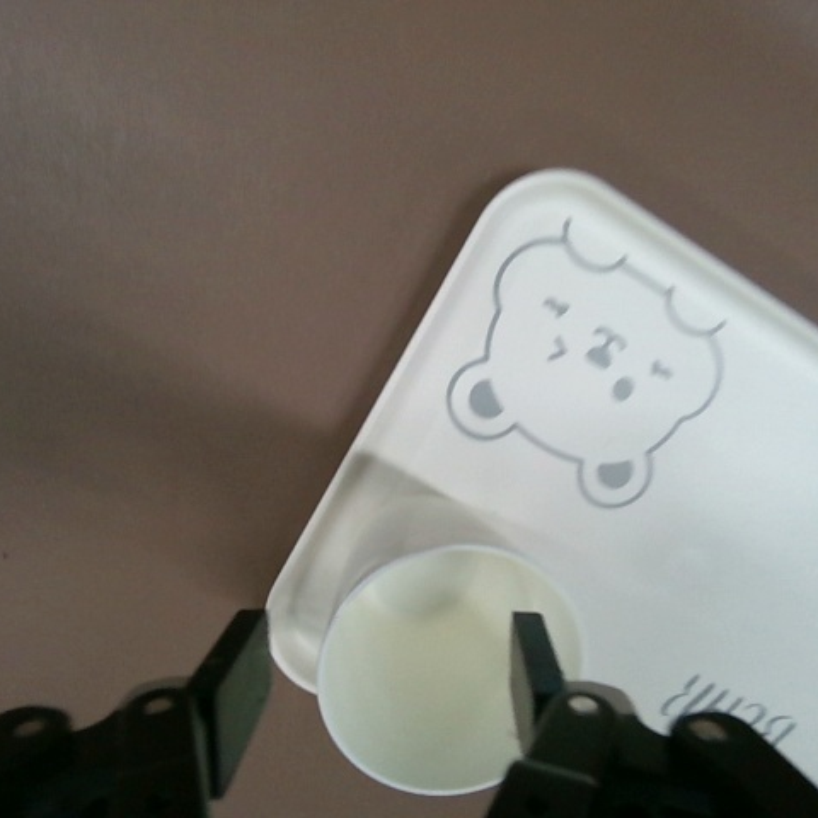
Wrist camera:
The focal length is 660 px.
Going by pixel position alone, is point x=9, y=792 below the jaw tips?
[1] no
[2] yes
2
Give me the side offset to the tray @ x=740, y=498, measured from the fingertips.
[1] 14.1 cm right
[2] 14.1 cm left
1
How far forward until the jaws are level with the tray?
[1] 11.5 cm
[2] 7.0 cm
1
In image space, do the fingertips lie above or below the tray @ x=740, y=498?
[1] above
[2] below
2
